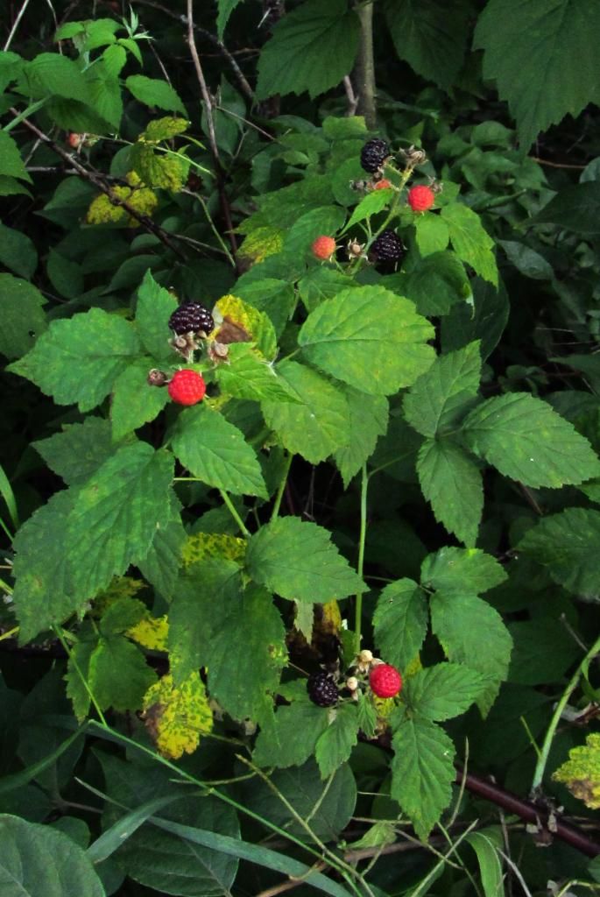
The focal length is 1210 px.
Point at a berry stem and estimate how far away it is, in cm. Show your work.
Location: (360, 562)
Edges: (356, 652), (365, 463)
Size in the image = √((365 - 356)² + (652 - 463)²) = 189 px
True size ≈ 7.1 cm
Distance = focal length · true size / size in the image = 1210 · 7.1 / 189 = 45.5 cm
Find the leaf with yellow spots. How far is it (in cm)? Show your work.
Location: (178, 715)
Edges: (175, 759), (191, 673)
Size in the image = √((191 - 175)² + (759 - 673)²) = 87 px
True size ≈ 3.3 cm
Distance = focal length · true size / size in the image = 1210 · 3.3 / 87 = 45.9 cm
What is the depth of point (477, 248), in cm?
46.6
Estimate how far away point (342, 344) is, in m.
0.417
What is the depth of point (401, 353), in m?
0.415
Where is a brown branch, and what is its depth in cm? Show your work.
Location: (102, 186)
Edges: (10, 110), (186, 259)
Size in the image = √((186 - 10)² + (259 - 110)²) = 231 px
True size ≈ 11.5 cm
Distance = focal length · true size / size in the image = 1210 · 11.5 / 231 = 60.2 cm
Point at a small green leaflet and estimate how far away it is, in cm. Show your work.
Location: (368, 340)
Edges: (303, 326), (434, 354)
Size in the image = √((434 - 303)² + (354 - 326)²) = 134 px
True size ≈ 4.6 cm
Distance = focal length · true size / size in the image = 1210 · 4.6 / 134 = 41.5 cm
